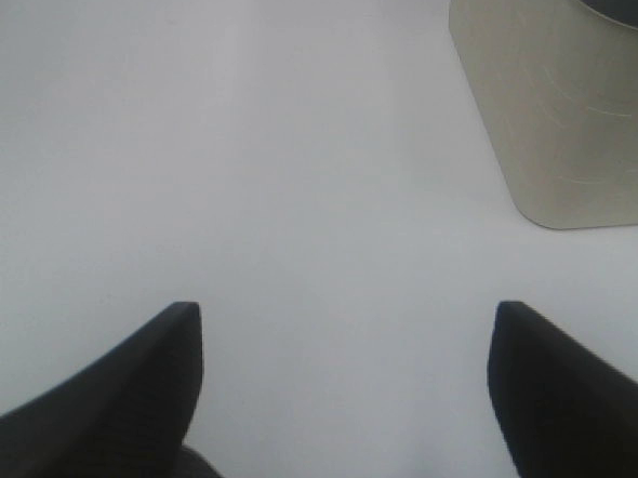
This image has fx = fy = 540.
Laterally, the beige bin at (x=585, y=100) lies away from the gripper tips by 147 millimetres to the right.
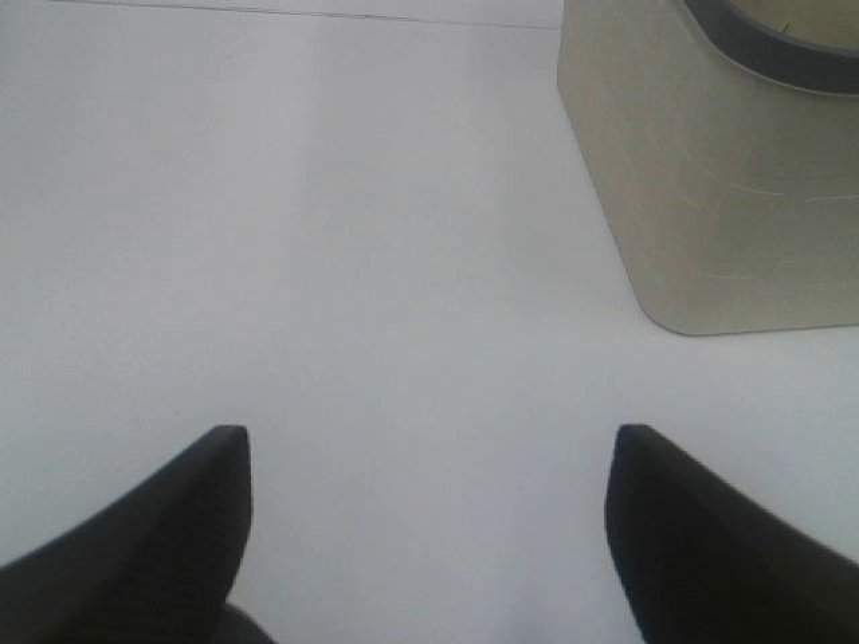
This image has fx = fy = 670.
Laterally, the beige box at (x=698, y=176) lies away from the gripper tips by 140 millimetres to the right.
